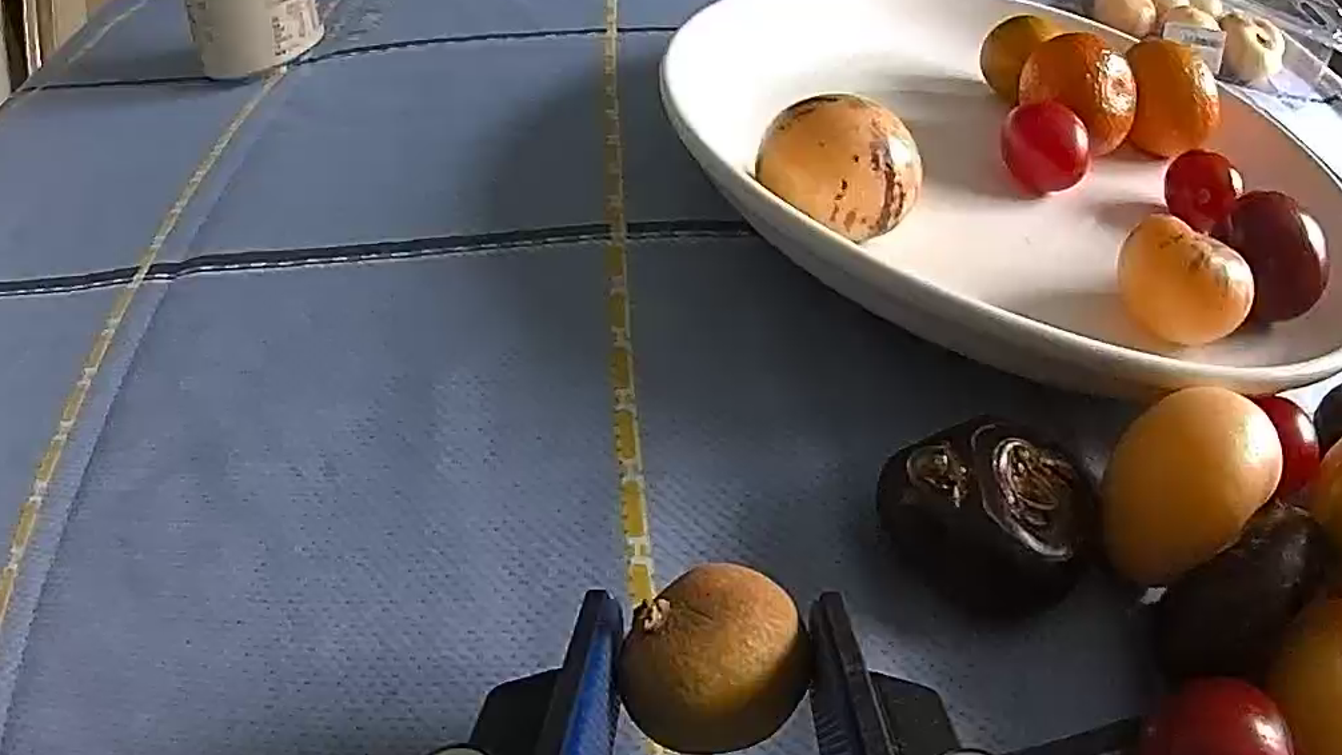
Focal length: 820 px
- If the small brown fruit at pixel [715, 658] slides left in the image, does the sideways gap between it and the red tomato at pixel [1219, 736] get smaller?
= no
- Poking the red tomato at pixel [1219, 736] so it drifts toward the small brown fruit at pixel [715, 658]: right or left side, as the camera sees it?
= right
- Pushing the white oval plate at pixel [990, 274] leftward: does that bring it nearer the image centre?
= yes
